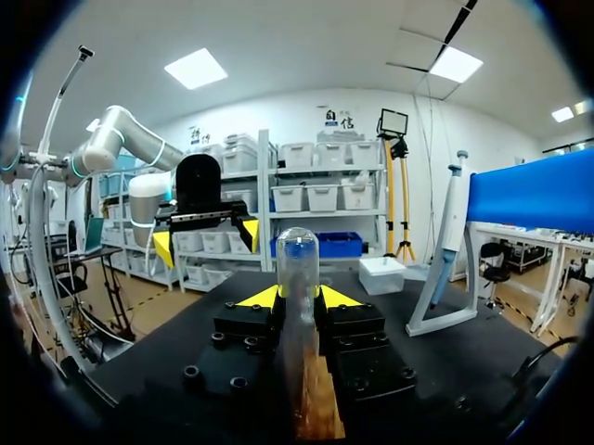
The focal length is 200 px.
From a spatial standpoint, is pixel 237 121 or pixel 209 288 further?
pixel 237 121

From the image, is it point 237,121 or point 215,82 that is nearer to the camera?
point 215,82

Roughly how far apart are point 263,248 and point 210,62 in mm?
2110

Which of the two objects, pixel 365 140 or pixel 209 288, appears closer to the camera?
pixel 209 288

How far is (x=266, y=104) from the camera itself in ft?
7.730

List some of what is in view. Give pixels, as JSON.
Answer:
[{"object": "clear test tube", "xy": [297, 255]}]

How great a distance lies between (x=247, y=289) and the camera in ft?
1.744

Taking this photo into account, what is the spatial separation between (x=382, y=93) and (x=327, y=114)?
907 millimetres

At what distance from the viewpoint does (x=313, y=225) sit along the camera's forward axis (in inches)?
91.68

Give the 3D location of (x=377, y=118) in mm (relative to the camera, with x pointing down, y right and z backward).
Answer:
(-1283, 994, -2190)

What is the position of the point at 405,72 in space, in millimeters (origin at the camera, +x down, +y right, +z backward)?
(-1782, 1289, -1677)

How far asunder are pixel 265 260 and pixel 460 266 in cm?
263.7

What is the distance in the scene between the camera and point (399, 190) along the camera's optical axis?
2.147 m

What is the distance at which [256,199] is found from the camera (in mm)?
2043

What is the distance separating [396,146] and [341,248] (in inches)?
47.17

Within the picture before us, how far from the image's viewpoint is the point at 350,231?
2.269 meters

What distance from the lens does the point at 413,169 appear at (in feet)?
7.058

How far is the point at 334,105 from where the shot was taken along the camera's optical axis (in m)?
2.249
